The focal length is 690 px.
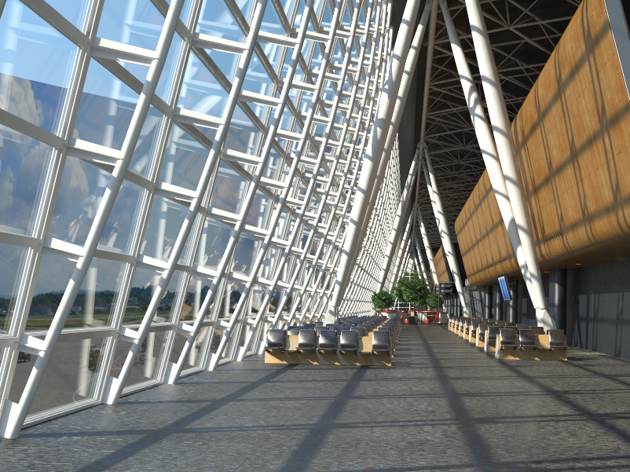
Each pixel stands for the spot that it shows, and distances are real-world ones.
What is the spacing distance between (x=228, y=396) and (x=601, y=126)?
32.9 ft

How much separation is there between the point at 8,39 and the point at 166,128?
13.1 ft

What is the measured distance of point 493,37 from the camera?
42.5 meters

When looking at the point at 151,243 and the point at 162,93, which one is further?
the point at 151,243

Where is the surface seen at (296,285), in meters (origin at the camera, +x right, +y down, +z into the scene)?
(-0.63, 1.69, 23.51)

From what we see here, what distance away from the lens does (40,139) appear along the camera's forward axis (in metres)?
7.13

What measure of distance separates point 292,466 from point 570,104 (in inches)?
540

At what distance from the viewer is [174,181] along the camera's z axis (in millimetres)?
11248

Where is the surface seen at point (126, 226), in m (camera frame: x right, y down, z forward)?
(-2.68, -0.13, 9.83)

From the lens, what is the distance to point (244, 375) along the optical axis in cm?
1437

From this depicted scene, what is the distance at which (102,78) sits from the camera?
325 inches

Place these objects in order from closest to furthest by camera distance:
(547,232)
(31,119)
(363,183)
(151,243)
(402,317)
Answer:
1. (31,119)
2. (151,243)
3. (547,232)
4. (363,183)
5. (402,317)

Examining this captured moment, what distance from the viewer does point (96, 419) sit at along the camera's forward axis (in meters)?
8.65

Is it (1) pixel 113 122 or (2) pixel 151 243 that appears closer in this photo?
(1) pixel 113 122

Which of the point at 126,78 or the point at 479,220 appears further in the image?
the point at 479,220

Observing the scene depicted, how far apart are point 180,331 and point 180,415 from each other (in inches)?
149

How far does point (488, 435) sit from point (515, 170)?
676 inches

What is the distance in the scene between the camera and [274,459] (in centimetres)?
659

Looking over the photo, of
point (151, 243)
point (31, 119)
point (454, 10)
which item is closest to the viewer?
point (31, 119)

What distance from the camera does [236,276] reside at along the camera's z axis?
611 inches

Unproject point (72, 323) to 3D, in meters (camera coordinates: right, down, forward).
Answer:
(-3.16, 1.14, 8.83)

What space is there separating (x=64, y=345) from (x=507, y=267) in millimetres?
26794

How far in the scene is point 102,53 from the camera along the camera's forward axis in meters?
7.68
